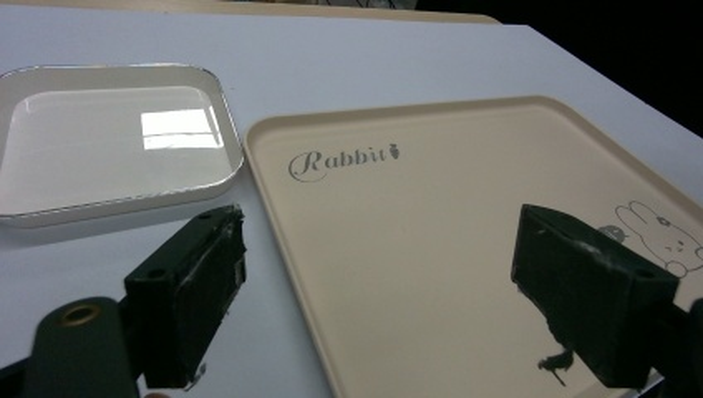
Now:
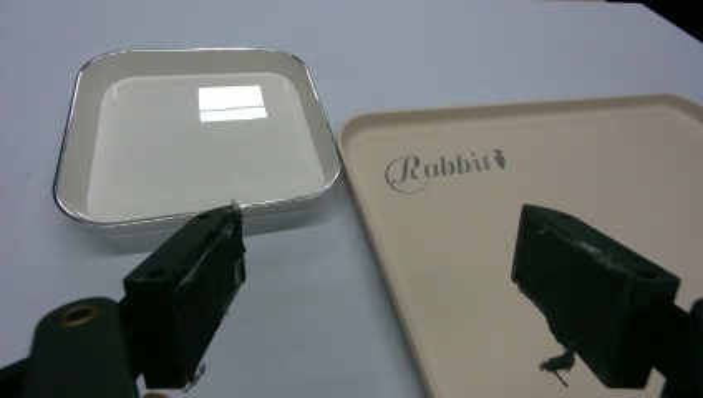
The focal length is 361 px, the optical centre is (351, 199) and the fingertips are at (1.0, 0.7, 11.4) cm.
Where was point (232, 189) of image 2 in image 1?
[143, 184]
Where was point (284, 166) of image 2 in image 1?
[194, 164]
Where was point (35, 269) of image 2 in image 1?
out of view
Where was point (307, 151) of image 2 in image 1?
[216, 151]
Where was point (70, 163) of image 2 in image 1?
out of view
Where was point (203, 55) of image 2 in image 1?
[117, 71]
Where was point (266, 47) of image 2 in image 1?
[179, 62]
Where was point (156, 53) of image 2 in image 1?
[69, 70]
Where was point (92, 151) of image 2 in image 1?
[0, 157]
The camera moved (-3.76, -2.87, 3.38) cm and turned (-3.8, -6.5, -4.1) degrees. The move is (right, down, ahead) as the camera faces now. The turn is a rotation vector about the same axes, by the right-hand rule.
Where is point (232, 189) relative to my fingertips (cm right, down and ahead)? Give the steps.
Same point in image 1: (143, 184)
Lens distortion: small
With the camera's turn undone = (143, 184) rotated by (3.8, 6.5, 4.1) degrees = (196, 149)
Disparity in y = 149 − 189 = -40 px
Pixels from centre = 149 − 199 = -50 px
Depth = (focal length × move down − pixels from centre × move ahead) / disparity = (361 × (-2.87) − (-50) × 3.38) / (-40) = (-1036.07 − (-169)) / (-40) = -867.07 / (-40) = 21.7 cm
Right of the camera = (x − centre x) × depth / focal length = (232 − 351) × 21.7 / 361 = -7.2 cm
Down from the camera = (y − centre y) × depth / focal length = (189 − 199) × 21.7 / 361 = -0.6 cm
From the fingertips = (right, down, depth) − fingertips = (-7.2, -0.6, 21.7) − (1.0, 0.7, 11.4) = (-8.2, -1.3, 10.3) cm
Between the fingers? no
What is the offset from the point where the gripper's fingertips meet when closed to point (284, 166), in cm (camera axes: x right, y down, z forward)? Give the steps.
Same point in image 1: (194, 164)
Lens distortion: small
With the camera's turn undone = (194, 164) rotated by (3.8, 6.5, 4.1) degrees = (243, 132)
Disparity in x = 243 − 284 = -41 px
Pixels from centre = 243 − 351 = -108 px
Depth = (focal length × move right − pixels from centre × move ahead) / disparity = (361 × (-3.76) − (-108) × 3.38) / (-41) = (-1357.36 − (-365.04)) / (-41) = -992.32 / (-41) = 24.2 cm
Right of the camera = (x − centre x) × depth / focal length = (284 − 351) × 24.2 / 361 = -4.5 cm
Down from the camera = (y − centre y) × depth / focal length = (166 − 199) × 24.2 / 361 = -2.2 cm
From the fingertips = (right, down, depth) − fingertips = (-4.5, -2.2, 24.2) − (1.0, 0.7, 11.4) = (-5.5, -2.9, 12.8) cm
Between the fingers? no
